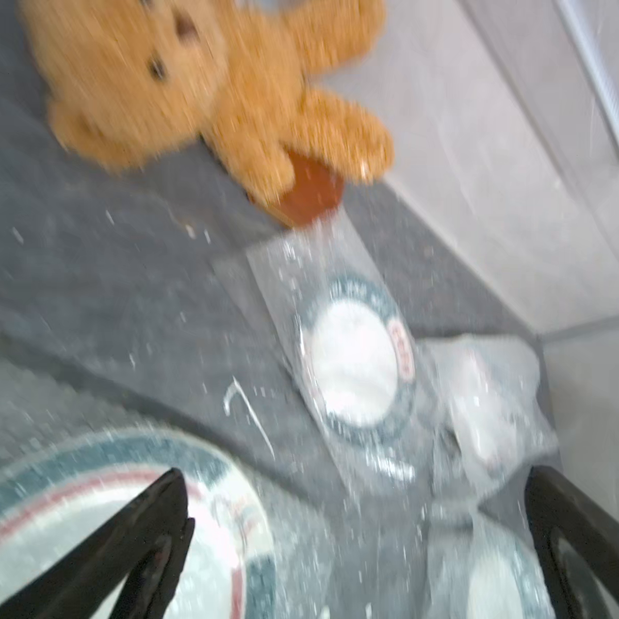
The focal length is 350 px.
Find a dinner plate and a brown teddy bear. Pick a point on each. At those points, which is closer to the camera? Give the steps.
Dinner plate: pixel (12, 527), depth: about 18.0 cm
Brown teddy bear: pixel (160, 74), depth: about 23.6 cm
Comparison: 18.0 < 23.6
Answer: dinner plate
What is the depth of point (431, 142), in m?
0.54
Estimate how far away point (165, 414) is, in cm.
24.5
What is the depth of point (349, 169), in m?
0.38
